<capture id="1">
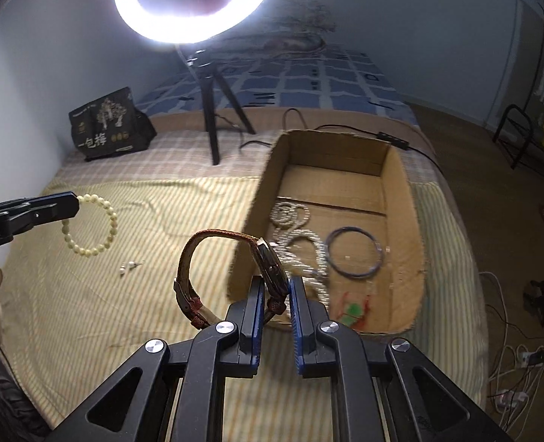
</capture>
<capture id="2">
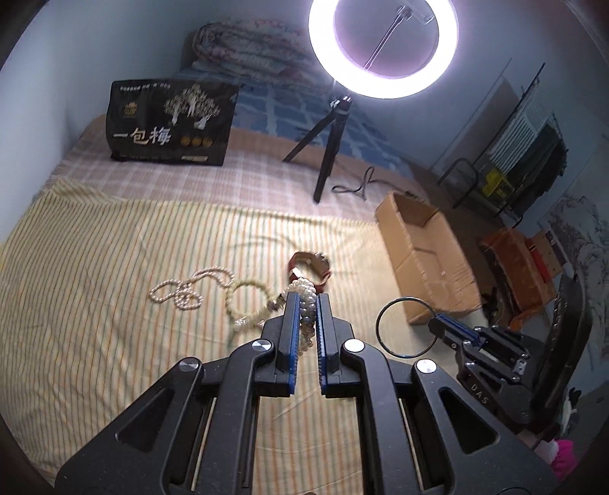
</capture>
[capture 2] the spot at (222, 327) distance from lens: 0.238 metres
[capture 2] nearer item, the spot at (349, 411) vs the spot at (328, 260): the spot at (349, 411)
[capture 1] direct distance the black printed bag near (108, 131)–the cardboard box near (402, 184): 0.586 metres
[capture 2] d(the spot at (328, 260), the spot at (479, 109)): 2.286 metres
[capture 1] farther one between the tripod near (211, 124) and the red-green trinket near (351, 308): the tripod
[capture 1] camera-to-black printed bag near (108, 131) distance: 0.410 metres
